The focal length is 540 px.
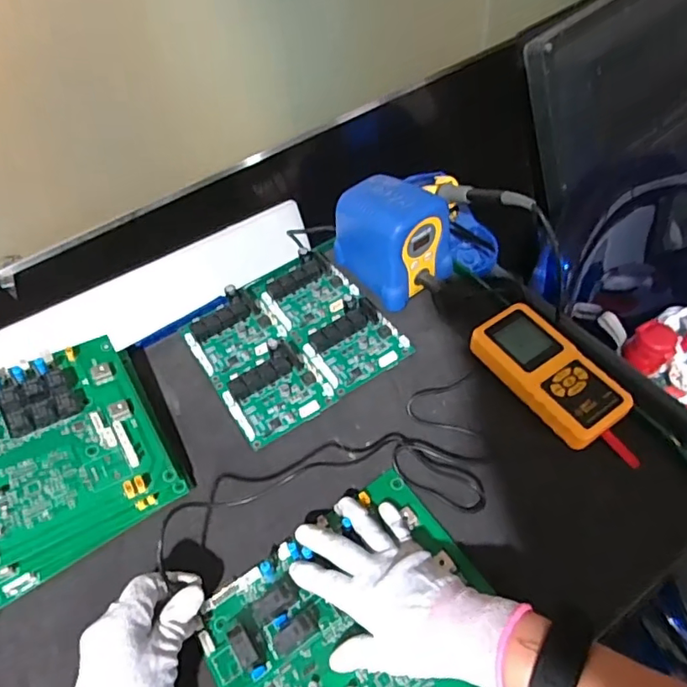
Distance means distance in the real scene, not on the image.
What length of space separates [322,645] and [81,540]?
0.705 ft

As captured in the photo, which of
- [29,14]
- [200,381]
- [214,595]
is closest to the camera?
[214,595]

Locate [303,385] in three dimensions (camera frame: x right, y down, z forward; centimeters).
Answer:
(-3.9, 4.2, 53.8)

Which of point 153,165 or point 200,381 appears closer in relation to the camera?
point 200,381

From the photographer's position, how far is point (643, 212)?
0.663 m

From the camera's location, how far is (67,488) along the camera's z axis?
0.447m

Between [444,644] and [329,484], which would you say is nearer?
[444,644]

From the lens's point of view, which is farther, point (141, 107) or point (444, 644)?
point (141, 107)

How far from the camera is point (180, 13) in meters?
1.047

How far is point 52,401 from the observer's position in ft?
1.559

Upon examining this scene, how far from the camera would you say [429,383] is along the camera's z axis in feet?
1.751

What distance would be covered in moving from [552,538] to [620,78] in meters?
0.917

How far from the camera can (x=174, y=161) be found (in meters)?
1.067

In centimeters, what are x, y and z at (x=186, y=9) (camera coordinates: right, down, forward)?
(-30.4, -64.4, 104.9)

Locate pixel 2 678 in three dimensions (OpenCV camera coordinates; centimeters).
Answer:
(-25.5, 25.0, 40.7)

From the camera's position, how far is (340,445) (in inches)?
19.68

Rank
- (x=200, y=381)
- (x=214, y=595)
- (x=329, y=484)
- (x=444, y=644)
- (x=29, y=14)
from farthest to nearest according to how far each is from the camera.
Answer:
(x=29, y=14) → (x=200, y=381) → (x=329, y=484) → (x=214, y=595) → (x=444, y=644)

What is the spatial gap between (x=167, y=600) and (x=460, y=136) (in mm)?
1145

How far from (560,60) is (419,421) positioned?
709 millimetres

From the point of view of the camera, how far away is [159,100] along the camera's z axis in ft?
3.422

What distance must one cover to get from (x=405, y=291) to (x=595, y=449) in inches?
9.25

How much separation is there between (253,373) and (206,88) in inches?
29.94

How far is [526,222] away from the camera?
125.8 centimetres
